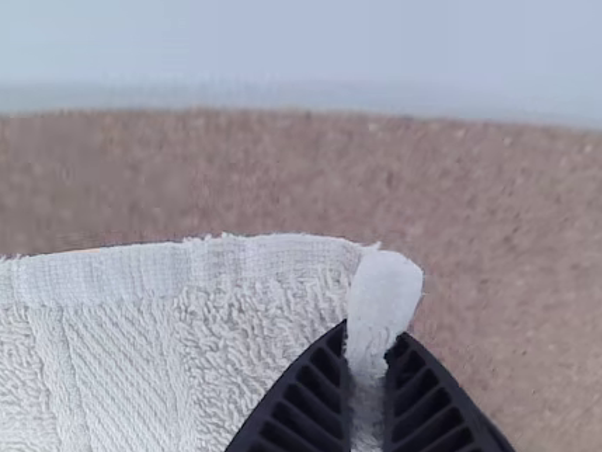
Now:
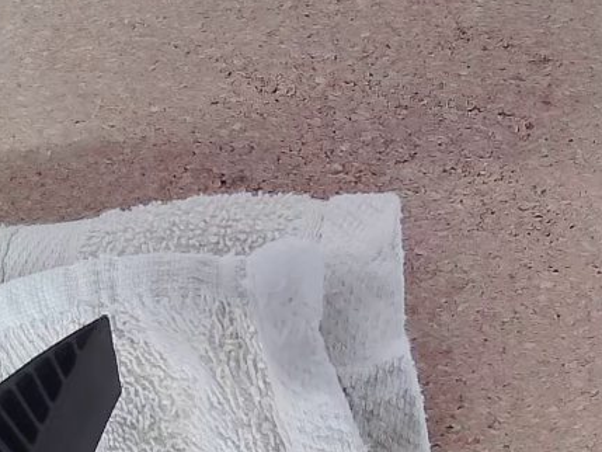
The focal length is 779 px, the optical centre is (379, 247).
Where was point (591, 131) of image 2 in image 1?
out of view
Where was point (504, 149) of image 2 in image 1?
out of view
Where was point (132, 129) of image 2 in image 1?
out of view
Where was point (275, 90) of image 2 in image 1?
out of view
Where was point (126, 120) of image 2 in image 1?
out of view
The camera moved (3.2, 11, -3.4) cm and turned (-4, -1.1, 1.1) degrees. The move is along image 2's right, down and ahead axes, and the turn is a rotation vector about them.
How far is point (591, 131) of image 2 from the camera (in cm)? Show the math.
Match in image 1: out of view, so can't triangulate
Depth ≈ 17.2 cm
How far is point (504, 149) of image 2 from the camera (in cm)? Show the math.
Match in image 1: out of view, so can't triangulate
Depth ≈ 17.2 cm
